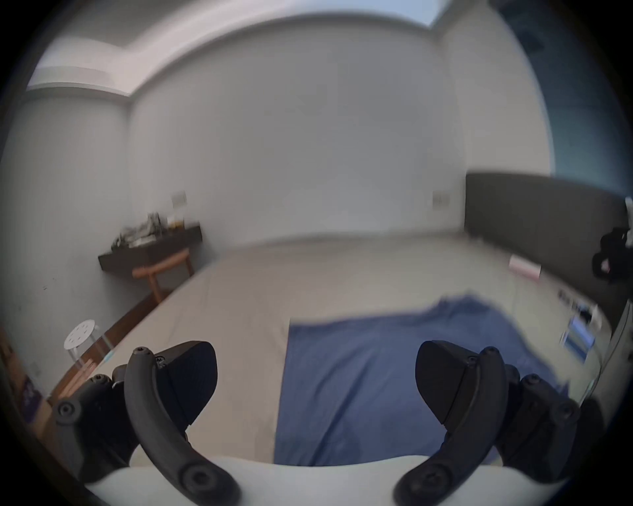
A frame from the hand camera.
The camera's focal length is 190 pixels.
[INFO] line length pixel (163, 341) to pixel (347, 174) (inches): 54.9
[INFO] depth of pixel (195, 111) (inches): 41.5
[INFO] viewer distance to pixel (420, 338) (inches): 16.8
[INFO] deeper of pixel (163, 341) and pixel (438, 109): pixel (438, 109)
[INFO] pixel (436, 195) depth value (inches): 49.5
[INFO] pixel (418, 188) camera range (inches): 49.2
